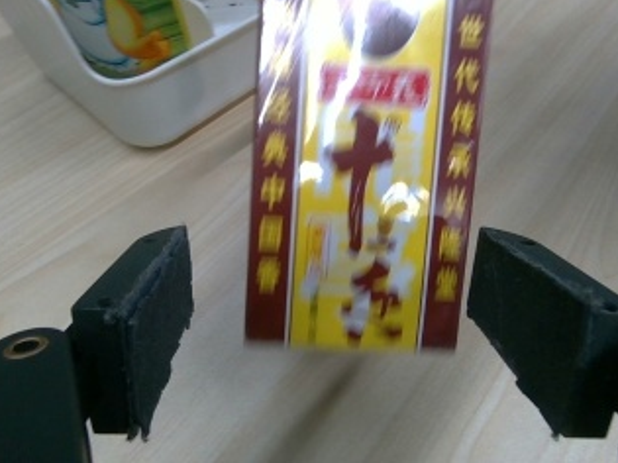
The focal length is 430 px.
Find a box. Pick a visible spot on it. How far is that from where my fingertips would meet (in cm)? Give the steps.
Where the fingertips would meet: at (330, 256), depth ≈ 11.4 cm
Box: at (373, 63), depth ≈ 11.1 cm
Ahead = object depth - fingertip depth = 11.1 - 11.4 = -0.3 cm
Right of the fingertips ≈ 1.1 cm
Down from the fingertips ≈ -5.0 cm
Distance = sqrt(ahead^2 + right^2 + down^2) = sqrt((-0.3)^2 + 1.1^2 + (-5.0)^2) = 5.1 cm
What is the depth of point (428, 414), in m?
0.157
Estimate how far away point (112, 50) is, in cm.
19.1
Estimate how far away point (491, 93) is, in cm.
25.7
